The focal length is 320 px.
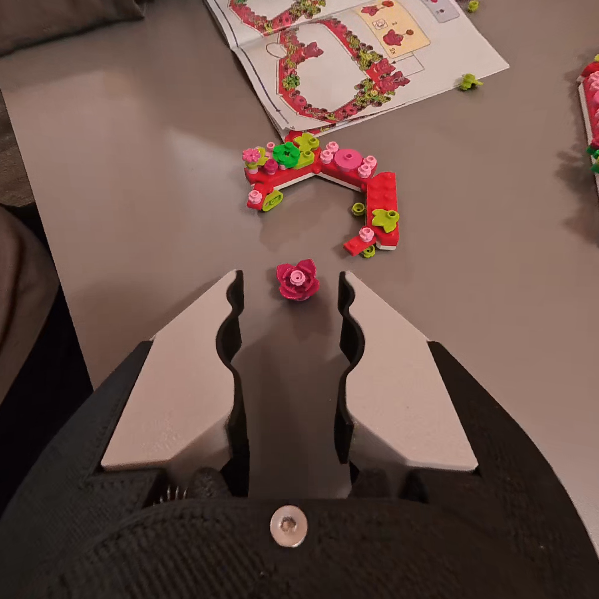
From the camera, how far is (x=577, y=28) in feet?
0.803

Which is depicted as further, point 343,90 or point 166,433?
point 343,90

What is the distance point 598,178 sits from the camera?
18.6 cm

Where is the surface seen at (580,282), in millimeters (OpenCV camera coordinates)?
(139, -9, 164)

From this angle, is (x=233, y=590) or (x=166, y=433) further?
(x=166, y=433)

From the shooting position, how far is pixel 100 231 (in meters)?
0.196

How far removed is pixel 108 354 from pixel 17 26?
12.28 inches

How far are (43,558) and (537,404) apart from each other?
171 millimetres

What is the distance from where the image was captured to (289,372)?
0.154 m

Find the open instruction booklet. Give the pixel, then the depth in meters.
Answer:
(344, 31), 0.251 meters

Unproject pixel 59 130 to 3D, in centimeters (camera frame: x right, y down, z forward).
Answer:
(-17.9, -12.5, 23.5)

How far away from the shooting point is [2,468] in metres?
0.229

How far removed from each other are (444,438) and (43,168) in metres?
0.286

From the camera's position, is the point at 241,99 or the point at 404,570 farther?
the point at 241,99

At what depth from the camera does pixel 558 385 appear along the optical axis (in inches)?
5.71

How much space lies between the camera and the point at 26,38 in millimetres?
275

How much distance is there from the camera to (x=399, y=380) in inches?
3.20
